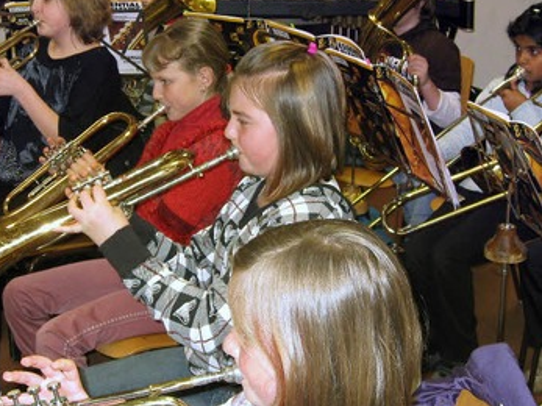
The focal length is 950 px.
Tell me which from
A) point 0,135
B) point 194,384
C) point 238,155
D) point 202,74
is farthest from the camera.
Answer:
point 0,135

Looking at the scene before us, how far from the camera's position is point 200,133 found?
2.73 metres

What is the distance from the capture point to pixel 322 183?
2.11 meters

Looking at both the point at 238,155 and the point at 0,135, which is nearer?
the point at 238,155

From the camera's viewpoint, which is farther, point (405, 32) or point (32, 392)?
point (405, 32)

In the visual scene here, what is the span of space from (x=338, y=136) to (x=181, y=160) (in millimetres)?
531

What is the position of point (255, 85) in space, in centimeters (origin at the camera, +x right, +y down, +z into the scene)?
(-3, -26, 211)

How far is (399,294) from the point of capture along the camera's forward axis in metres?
1.34

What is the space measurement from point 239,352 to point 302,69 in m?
0.91

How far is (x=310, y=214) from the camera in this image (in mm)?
1996

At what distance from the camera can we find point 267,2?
14.6 ft

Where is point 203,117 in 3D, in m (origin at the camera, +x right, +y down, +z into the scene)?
(-0.20, -0.25, 2.77)

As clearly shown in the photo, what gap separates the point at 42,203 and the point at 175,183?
53 cm

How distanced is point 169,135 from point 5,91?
24.2 inches

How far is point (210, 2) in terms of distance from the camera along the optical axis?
3.67m

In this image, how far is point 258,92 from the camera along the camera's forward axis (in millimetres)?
2101

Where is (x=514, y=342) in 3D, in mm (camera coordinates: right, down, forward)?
(888, 509, 3472)

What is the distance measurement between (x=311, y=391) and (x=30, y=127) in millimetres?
2243

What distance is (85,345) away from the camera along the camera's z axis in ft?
8.02

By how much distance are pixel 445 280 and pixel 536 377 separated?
0.45 meters

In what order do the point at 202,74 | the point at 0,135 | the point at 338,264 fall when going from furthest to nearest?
the point at 0,135 > the point at 202,74 > the point at 338,264

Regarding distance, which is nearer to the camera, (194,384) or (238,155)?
(194,384)

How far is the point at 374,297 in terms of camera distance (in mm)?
1309
